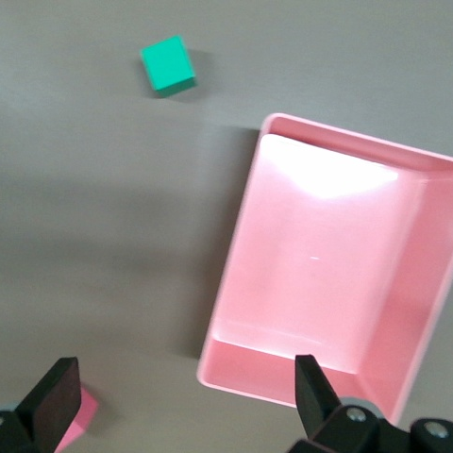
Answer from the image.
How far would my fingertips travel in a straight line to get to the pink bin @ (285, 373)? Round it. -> about 37 centimeters
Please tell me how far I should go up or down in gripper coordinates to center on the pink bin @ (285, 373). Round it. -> 17 centimeters down
